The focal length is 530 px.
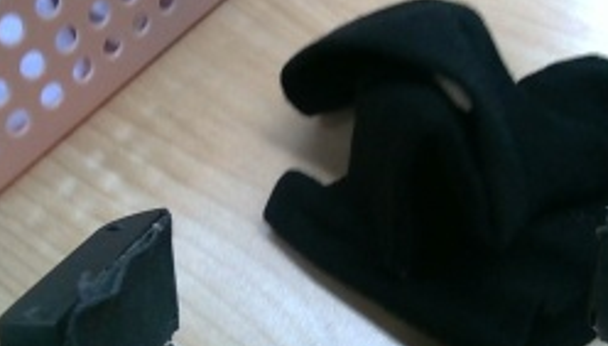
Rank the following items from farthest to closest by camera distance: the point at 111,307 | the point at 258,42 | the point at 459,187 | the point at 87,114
the point at 258,42 → the point at 87,114 → the point at 459,187 → the point at 111,307

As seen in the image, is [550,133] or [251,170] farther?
[251,170]

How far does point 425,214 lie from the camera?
0.529ft

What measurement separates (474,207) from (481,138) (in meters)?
0.02

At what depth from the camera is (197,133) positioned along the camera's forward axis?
21.6cm

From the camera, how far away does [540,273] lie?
0.513 ft

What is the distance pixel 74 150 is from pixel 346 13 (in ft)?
0.43

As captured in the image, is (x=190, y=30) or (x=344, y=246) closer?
(x=344, y=246)

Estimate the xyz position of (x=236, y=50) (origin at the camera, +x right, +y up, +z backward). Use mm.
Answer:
(-29, 53, -240)

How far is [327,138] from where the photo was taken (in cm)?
21.2

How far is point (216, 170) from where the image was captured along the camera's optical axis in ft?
0.68

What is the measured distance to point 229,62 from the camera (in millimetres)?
236

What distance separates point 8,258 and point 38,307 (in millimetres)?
145

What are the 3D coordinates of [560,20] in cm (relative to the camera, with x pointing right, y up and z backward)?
(11.9, 7.0, -24.3)

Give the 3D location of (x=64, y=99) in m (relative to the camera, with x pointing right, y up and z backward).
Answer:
(-0.088, 0.027, -0.206)

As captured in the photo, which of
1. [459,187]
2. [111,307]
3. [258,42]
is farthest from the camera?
[258,42]

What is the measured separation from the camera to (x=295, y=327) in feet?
0.57

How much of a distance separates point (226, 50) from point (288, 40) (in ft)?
0.09

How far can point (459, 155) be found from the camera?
6.02 inches

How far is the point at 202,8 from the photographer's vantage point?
0.24m

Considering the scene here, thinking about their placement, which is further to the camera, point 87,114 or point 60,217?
point 87,114

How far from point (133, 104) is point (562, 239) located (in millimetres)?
171

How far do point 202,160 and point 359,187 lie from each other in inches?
2.65
